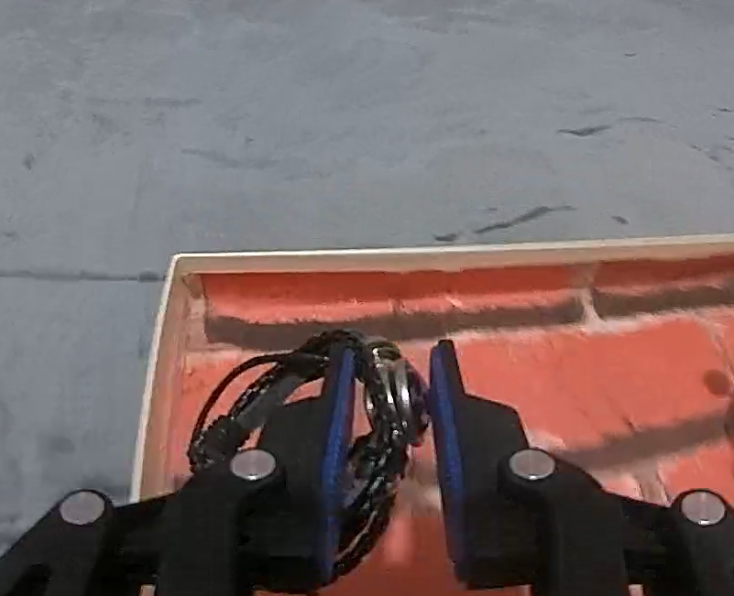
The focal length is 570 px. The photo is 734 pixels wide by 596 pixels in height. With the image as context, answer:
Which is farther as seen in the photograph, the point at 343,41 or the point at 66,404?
the point at 343,41

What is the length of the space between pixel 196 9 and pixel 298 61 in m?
0.148

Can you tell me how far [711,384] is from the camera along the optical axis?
253mm

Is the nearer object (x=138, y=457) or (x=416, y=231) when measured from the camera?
(x=138, y=457)

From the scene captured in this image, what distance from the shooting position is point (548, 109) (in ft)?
1.312

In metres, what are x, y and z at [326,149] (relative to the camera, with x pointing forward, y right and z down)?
(0.355, -0.026, -0.095)

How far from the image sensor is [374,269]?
0.866 feet

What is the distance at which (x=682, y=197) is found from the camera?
34.7 cm

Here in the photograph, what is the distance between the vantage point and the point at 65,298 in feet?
0.868

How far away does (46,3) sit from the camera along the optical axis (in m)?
0.477

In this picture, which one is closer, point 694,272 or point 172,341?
point 172,341

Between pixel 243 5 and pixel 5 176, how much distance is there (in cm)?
28.9

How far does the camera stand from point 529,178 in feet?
1.142

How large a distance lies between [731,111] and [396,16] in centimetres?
33.9

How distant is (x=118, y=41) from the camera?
42.9 centimetres

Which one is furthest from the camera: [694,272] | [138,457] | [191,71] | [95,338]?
[191,71]

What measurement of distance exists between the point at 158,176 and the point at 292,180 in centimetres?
8.5

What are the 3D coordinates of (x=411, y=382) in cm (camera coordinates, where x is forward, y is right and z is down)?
(13.0, 1.0, 2.0)

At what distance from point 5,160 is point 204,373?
0.230 meters

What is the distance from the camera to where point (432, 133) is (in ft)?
1.215

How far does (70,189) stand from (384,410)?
28.2 cm

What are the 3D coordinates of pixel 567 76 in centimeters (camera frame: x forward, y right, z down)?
(43.5, 17.3, -18.6)

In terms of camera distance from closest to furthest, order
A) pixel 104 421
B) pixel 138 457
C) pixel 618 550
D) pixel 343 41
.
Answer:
pixel 618 550 < pixel 138 457 < pixel 104 421 < pixel 343 41
